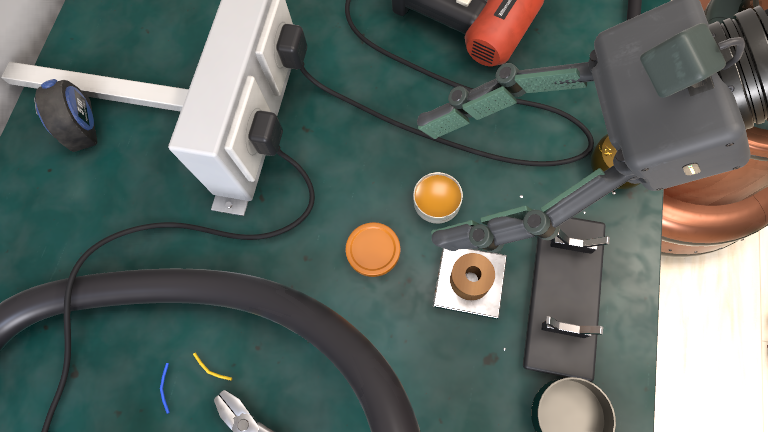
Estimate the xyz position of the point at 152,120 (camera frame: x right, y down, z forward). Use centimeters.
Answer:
(-28.8, -11.9, 66.6)

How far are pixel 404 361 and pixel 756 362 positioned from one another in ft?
3.69

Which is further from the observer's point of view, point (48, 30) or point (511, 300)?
point (48, 30)

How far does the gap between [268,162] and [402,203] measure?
168 mm

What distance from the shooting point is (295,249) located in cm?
60.3

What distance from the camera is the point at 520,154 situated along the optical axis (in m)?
0.63

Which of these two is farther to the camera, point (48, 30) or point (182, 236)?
point (48, 30)

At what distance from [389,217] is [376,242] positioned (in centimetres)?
3.5

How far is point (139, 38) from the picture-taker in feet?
2.32

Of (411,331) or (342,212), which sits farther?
(342,212)

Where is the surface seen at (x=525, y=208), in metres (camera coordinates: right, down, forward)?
(0.093, -0.005, 0.353)

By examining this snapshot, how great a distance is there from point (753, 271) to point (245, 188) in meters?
1.31

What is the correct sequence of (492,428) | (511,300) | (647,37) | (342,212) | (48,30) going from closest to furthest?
(647,37), (492,428), (511,300), (342,212), (48,30)

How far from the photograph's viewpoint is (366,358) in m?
0.44

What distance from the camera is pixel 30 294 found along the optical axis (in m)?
0.56

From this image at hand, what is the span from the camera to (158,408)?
554mm

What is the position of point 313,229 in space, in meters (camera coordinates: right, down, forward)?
(-0.080, 0.015, 0.609)

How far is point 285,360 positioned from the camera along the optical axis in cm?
56.4

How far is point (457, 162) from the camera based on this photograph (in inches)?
24.70

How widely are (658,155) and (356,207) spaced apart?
1.210ft

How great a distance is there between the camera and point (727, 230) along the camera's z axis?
118.0 centimetres

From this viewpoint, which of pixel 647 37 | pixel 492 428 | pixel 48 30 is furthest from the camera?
pixel 48 30

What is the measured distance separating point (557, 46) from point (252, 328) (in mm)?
499
